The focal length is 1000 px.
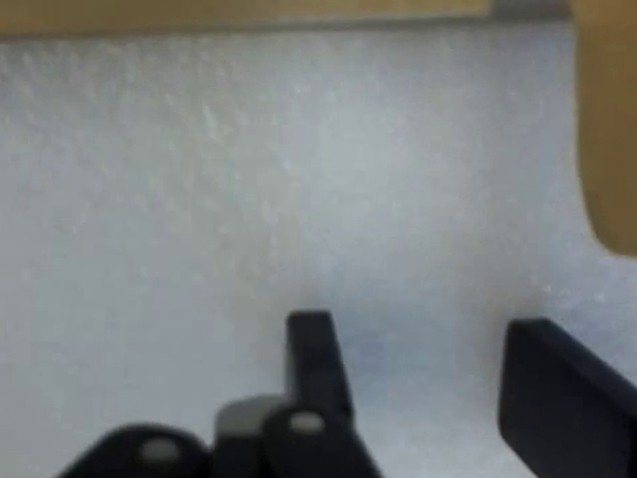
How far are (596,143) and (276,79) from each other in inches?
2.65

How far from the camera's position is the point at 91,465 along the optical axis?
0.114 metres

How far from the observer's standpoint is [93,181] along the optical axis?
0.176 meters

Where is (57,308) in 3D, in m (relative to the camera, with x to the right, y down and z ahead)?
(-0.049, 0.013, 0.182)

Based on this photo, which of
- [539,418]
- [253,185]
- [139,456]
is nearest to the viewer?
[139,456]

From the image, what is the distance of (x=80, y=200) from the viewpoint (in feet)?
0.580

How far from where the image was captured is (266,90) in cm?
17.2

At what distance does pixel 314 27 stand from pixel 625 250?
73mm

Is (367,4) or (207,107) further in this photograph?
(207,107)

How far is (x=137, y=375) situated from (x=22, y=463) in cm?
3.1

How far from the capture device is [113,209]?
6.97 inches

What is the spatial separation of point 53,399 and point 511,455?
87mm

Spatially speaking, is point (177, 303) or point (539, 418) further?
point (177, 303)

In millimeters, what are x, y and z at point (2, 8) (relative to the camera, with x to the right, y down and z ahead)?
(-41, -30, 127)

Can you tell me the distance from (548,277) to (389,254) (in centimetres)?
2.8

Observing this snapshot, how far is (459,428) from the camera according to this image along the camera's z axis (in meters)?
0.185

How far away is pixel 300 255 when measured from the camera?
0.585 feet

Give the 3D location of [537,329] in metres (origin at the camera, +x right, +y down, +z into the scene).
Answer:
(0.034, 0.014, 0.161)

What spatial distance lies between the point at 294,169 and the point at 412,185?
0.068ft

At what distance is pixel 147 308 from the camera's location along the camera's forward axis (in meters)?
0.181

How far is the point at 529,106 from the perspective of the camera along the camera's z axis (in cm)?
17.1

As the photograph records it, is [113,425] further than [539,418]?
Yes

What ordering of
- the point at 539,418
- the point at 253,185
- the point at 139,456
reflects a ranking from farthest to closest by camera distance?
the point at 253,185 → the point at 539,418 → the point at 139,456
